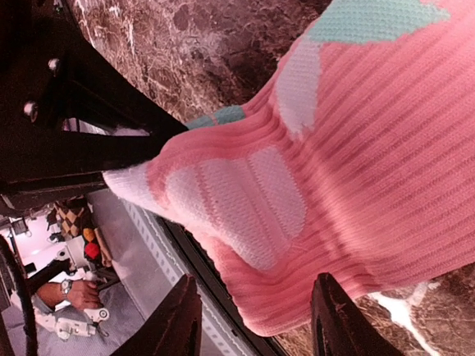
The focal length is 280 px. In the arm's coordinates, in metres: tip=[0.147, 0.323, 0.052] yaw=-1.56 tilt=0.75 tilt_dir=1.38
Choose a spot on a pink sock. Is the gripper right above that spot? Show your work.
Pink sock: at (371, 169)
Where the gripper would land: (255, 301)
Error right in the image ≈ 0.024 m
Error up in the image ≈ 0.050 m
Image right, in the arm's axes = (cos(yaw), sin(yaw)) = (cos(-1.56), sin(-1.56)) = (0.011, -1.000)
Image up, in the arm's axes = (-sin(yaw), cos(yaw)) = (1.000, 0.011)
Move = error right × image right + error up × image up = 0.024 × (0.011, -1.000) + 0.050 × (1.000, 0.011) = (0.050, -0.023) m
New position = tip + move = (0.147, 0.323) + (0.050, -0.023) = (0.197, 0.300) m
Distance to move = √(0.050² + (-0.023)²) = 0.055 m
Lined up (within 0.02 m)? 0.055 ≥ 0.02, so no
